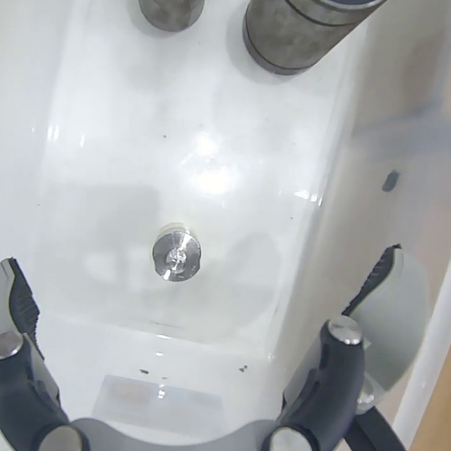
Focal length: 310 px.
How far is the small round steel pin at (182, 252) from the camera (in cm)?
14.9
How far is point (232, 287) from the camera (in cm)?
20.2
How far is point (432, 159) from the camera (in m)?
0.119
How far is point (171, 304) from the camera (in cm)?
20.1
